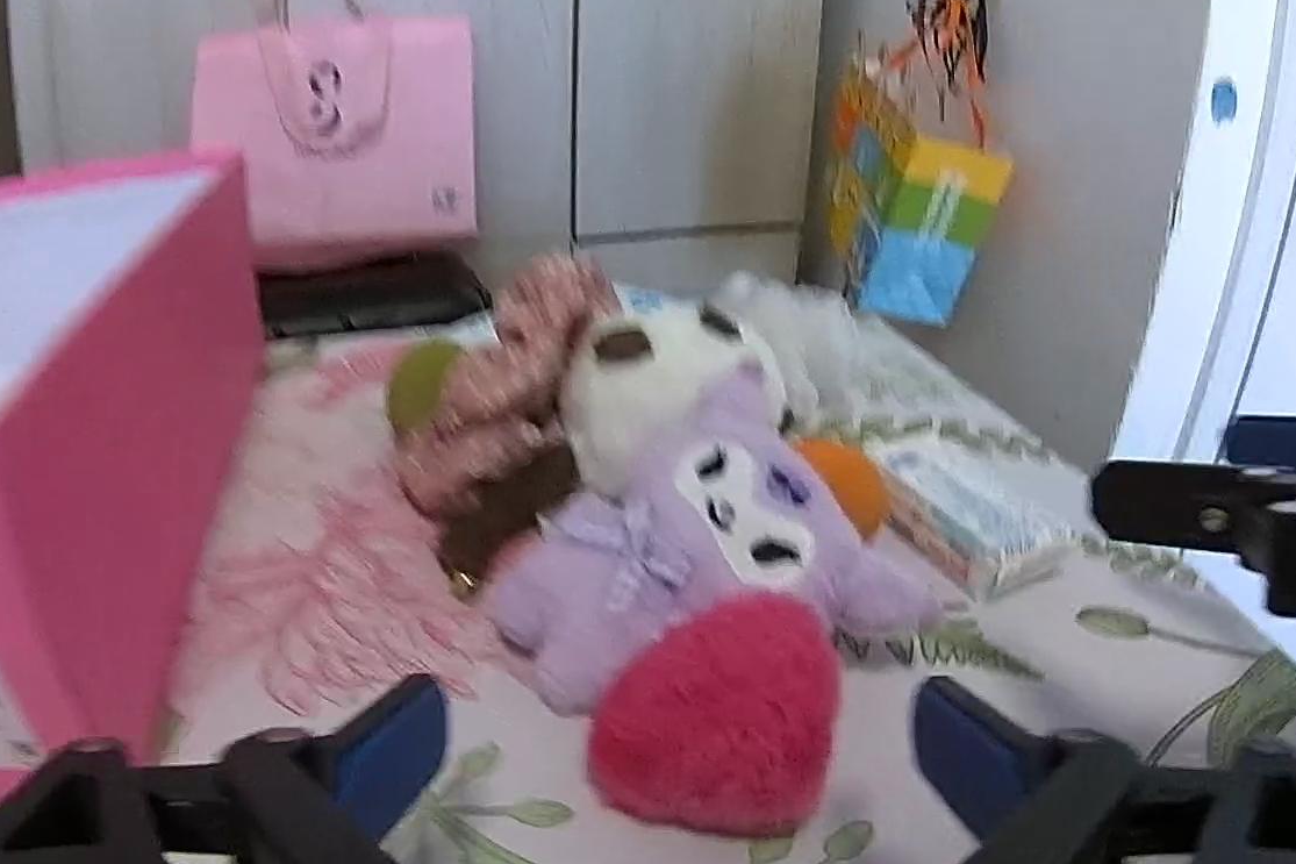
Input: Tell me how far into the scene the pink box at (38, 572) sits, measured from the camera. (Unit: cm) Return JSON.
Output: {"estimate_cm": 14.4}
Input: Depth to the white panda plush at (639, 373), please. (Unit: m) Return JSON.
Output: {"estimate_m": 0.287}
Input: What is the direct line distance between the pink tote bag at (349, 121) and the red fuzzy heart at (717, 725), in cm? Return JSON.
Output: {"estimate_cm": 83.8}
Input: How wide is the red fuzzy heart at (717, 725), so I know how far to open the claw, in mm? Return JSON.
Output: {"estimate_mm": 52}
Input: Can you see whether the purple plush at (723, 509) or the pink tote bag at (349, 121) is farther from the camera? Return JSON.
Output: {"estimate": "pink tote bag"}
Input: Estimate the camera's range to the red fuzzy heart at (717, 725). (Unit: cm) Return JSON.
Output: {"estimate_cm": 18.5}
